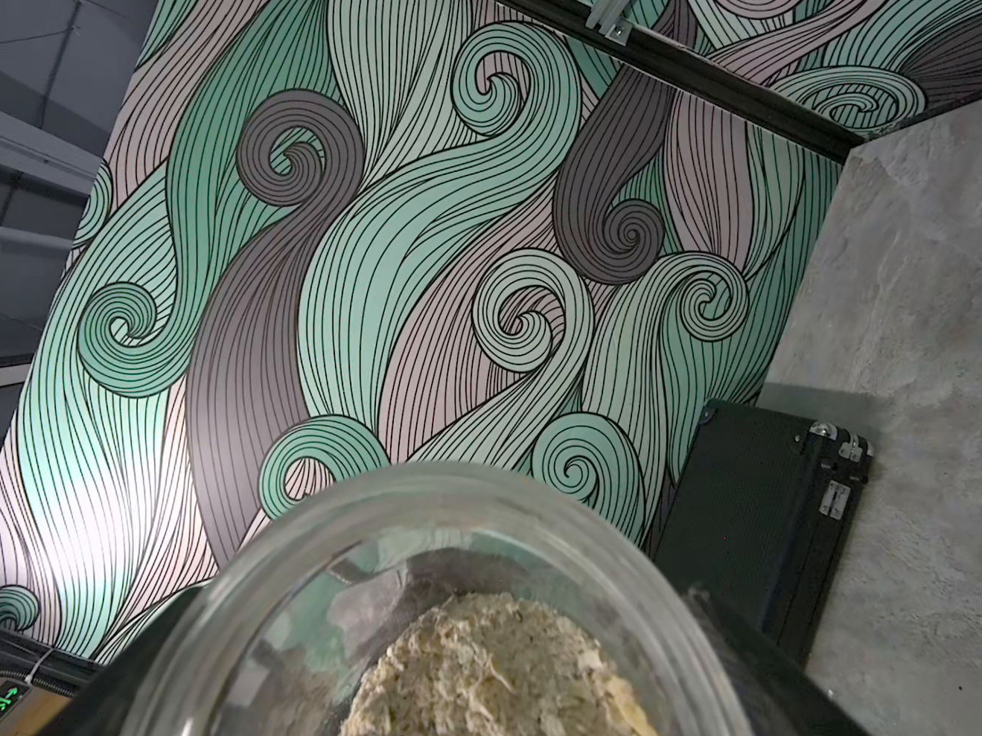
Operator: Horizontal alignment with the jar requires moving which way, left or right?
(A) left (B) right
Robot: (A)
